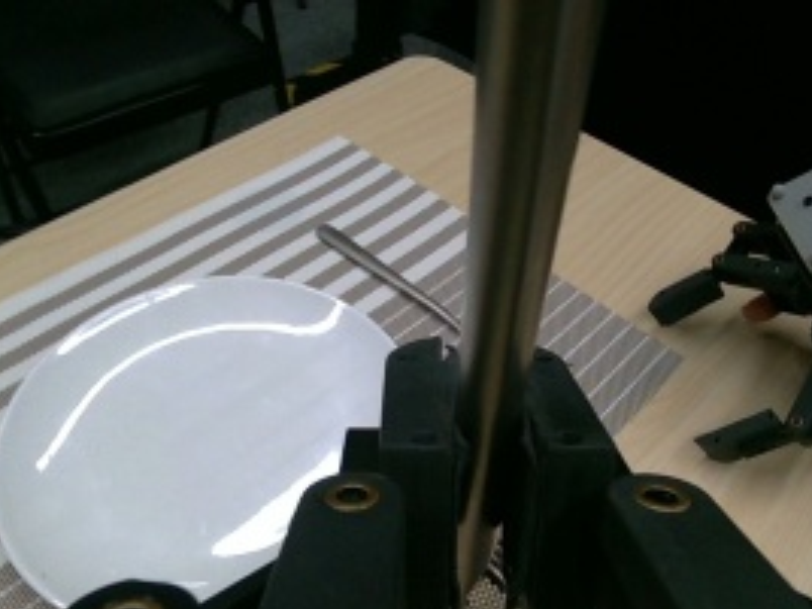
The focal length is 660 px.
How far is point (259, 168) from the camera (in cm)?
47.3
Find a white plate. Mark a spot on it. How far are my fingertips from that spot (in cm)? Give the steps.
Where the fingertips would meet: pixel (471, 407), depth ≈ 11.4 cm
White plate: pixel (189, 404), depth ≈ 33.6 cm
Ahead = object depth - fingertip depth = 33.6 - 11.4 = 22.2 cm
Right of the fingertips ≈ -12.5 cm
Down from the fingertips ≈ 1.3 cm
Total distance = √(ahead² + right² + down²) = √(22.2² + (-12.5)² + 1.3²) = 25.5 cm
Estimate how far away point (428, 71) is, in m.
0.574
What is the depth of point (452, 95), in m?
0.551
